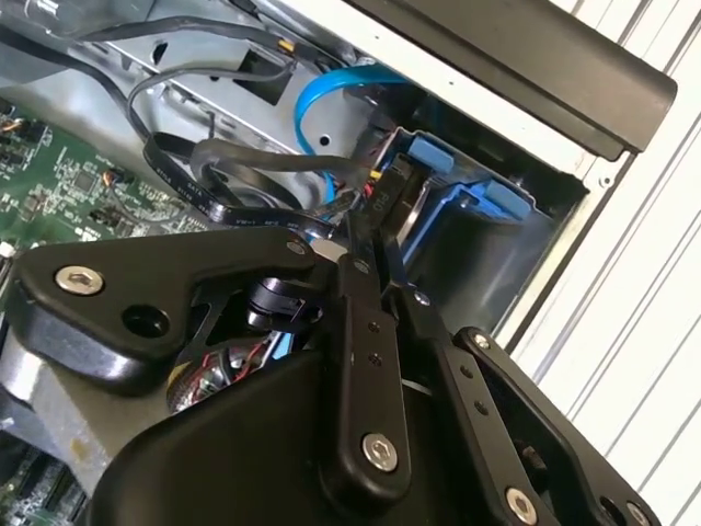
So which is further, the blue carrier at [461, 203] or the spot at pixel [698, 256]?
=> The spot at pixel [698, 256].
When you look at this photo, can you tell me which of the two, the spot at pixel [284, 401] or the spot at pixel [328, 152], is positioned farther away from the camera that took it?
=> The spot at pixel [328, 152].
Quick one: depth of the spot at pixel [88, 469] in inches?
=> 2.5 inches.
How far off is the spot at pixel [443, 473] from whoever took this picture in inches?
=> 3.0 inches.
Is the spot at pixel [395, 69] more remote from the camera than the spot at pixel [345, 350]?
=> Yes.
